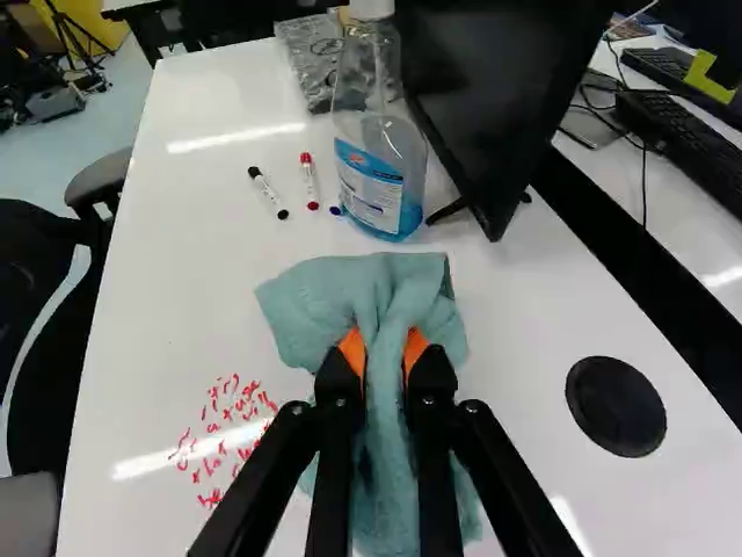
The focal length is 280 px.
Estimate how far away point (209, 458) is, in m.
0.24
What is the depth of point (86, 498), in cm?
22.9
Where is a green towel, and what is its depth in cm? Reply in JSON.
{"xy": [387, 293], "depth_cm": 16.1}
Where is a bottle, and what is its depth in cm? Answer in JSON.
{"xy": [379, 144], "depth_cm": 26.2}
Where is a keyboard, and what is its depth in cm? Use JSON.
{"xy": [666, 66], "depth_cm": 54.1}
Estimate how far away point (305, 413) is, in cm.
12.5
